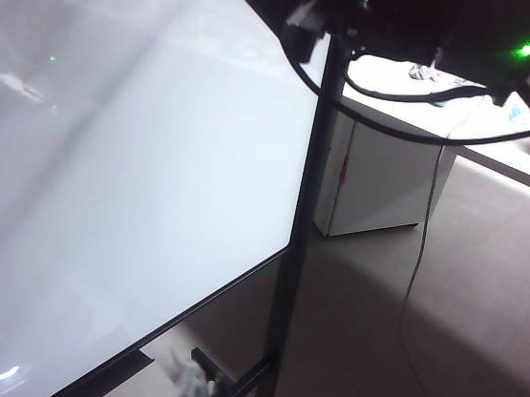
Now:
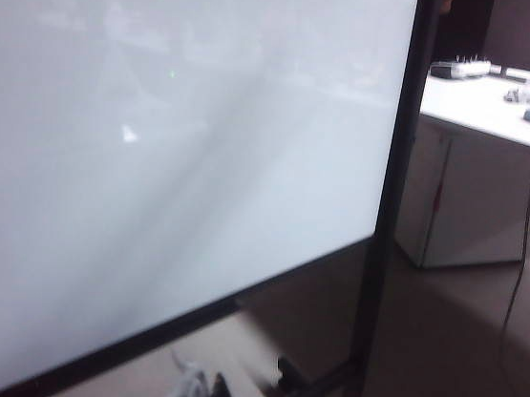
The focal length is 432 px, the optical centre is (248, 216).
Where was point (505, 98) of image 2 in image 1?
[410, 75]
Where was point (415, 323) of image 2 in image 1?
[324, 294]
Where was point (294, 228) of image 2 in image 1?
[205, 257]
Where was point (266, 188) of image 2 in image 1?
[171, 224]
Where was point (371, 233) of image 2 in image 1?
[287, 243]
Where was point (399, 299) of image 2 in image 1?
[309, 269]
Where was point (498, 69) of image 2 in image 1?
hidden
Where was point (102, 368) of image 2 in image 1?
out of view
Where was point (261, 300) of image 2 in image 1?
hidden
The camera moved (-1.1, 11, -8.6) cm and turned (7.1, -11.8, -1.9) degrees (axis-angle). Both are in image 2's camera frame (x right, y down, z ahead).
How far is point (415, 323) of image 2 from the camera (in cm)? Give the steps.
Match in image 1: (324, 294)
Lens distortion: small
Without the rotation = (324, 294) rotated by (-7.1, 11.8, 1.9) degrees = (421, 362)
Disparity in y = 362 - 323 = 39 px
Pixels from centre = 362 - 216 = 146 px
Depth = (focal length × move down - pixels from centre × move ahead) / disparity = (432 × 11 - 146 × (-8.6)) / 39 = (4752 - (-1255.6)) / 39 = 6007.6 / 39 = 154.0 cm
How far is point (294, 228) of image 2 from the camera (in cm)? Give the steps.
Match in image 1: (205, 257)
Lens distortion: small
Without the rotation = (205, 257) rotated by (-7.1, 11.8, 1.9) degrees = (292, 312)
Disparity in y = 312 - 228 = 84 px
Pixels from centre = 312 - 216 = 96 px
Depth = (focal length × move down - pixels from centre × move ahead) / disparity = (432 × 11 - 96 × (-8.6)) / 84 = (4752 - (-825.6)) / 84 = 5577.6 / 84 = 66.4 cm
